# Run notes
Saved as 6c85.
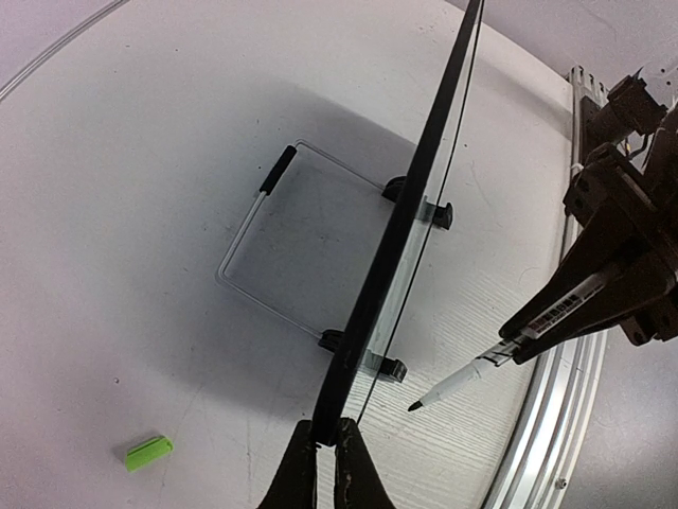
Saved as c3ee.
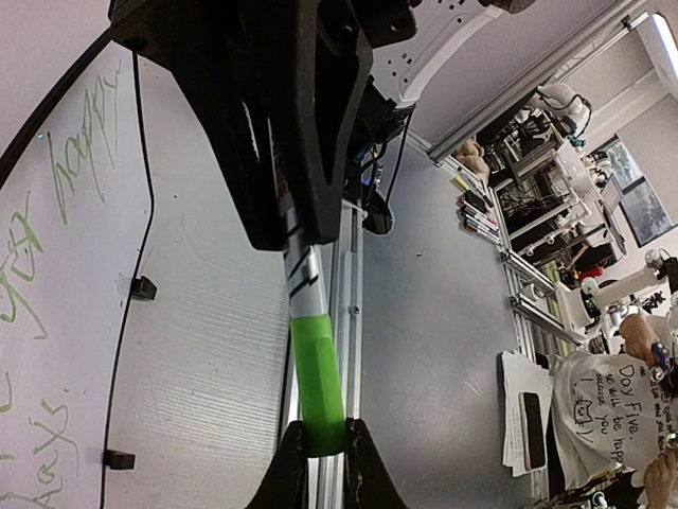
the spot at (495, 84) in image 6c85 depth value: 47.1 centimetres
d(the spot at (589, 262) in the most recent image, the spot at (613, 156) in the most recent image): 140.3 centimetres
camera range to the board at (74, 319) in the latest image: 17.6 centimetres
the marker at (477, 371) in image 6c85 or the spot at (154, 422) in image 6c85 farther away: the spot at (154, 422) in image 6c85
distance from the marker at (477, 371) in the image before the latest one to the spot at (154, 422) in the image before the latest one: 23.4 centimetres
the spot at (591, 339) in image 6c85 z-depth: 32.6 centimetres
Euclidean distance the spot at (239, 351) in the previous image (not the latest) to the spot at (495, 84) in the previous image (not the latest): 50.3 centimetres
